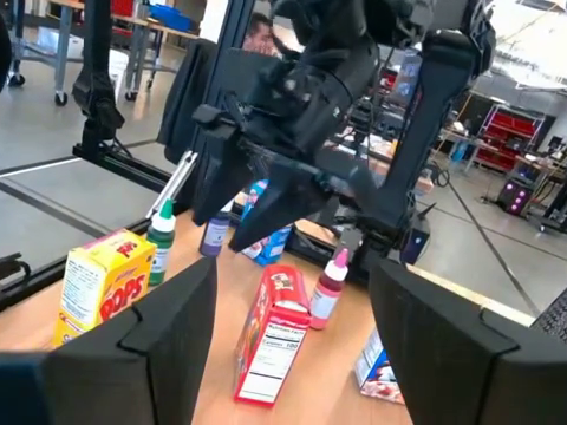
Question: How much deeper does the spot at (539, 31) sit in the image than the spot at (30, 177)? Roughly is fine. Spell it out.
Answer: two hundred thirty-four centimetres

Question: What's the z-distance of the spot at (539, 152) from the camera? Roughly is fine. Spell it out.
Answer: four hundred ninety-nine centimetres

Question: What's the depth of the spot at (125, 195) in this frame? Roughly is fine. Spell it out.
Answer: two hundred fifty-one centimetres

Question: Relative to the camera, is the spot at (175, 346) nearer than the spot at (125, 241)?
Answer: yes

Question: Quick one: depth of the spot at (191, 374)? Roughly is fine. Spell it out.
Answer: eight centimetres

